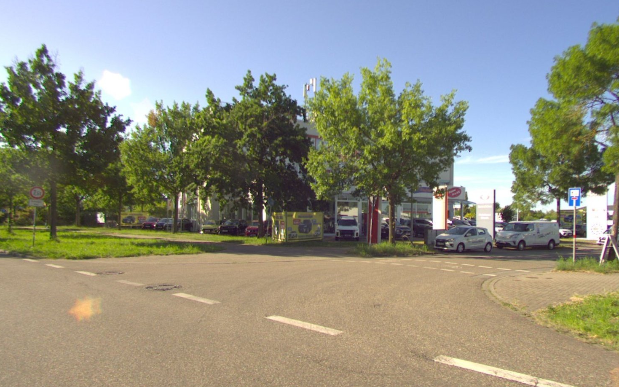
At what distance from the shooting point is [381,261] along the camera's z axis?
18.6 meters

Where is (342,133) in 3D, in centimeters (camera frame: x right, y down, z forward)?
(174, -302, 2178)

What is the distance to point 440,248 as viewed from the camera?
76.5ft

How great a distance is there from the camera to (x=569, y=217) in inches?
2384

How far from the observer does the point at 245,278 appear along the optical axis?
11.5m

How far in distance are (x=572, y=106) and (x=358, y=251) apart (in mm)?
11747

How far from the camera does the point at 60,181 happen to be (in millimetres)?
24998

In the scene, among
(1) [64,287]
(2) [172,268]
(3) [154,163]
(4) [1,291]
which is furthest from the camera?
(3) [154,163]

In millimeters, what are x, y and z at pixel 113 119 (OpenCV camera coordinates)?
(-11413, -4187, 25381)

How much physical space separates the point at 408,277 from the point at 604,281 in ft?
17.9

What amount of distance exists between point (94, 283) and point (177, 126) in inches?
1062

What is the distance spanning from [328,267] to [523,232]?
1785 cm

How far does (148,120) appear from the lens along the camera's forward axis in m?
36.0

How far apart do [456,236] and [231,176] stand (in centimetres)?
1689

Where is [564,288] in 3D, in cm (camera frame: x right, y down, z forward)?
(633, 230, 1008)

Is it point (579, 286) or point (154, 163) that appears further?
point (154, 163)

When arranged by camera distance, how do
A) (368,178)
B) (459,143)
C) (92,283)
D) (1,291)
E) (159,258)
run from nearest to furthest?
(1,291) → (92,283) → (159,258) → (368,178) → (459,143)

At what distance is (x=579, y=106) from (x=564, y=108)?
228 centimetres

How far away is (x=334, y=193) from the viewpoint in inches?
827

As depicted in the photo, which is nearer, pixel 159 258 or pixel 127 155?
pixel 159 258

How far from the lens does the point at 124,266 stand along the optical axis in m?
15.4

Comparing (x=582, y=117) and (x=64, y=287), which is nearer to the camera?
(x=64, y=287)

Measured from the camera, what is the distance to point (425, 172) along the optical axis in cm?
2338
